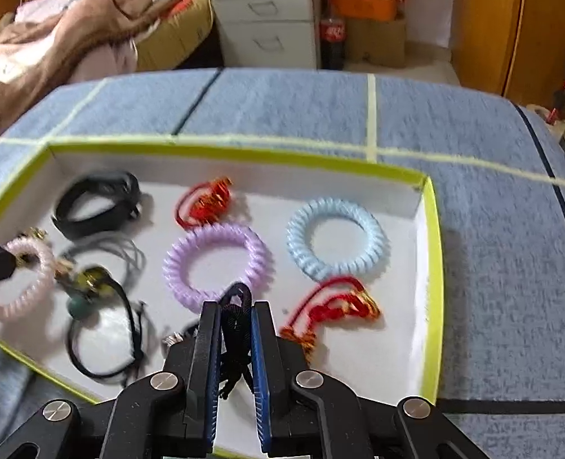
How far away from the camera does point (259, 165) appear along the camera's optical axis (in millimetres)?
196

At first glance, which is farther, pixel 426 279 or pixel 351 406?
pixel 426 279

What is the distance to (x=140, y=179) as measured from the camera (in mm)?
220

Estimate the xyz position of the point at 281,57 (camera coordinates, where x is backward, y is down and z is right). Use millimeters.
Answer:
(-1246, -674, 15)

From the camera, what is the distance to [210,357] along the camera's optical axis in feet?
0.28

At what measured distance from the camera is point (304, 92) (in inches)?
11.38

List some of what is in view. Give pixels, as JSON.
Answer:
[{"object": "light blue spiral band", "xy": [336, 237]}, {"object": "purple spiral band", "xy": [218, 266]}, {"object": "black cord bracelet", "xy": [235, 328]}]

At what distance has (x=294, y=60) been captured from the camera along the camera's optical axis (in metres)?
1.25

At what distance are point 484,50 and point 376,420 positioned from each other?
119.4 centimetres

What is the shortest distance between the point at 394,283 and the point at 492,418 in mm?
86

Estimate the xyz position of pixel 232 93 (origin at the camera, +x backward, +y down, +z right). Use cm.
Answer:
(-29.9, -12.5, -4.3)

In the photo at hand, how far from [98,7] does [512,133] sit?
1.07 meters

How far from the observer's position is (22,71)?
68.7 centimetres

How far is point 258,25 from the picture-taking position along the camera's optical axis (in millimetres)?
1147

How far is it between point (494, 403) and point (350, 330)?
8.2 centimetres

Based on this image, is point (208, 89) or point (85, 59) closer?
point (208, 89)

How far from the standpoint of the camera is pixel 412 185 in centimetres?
17.9

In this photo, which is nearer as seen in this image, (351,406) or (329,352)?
(351,406)
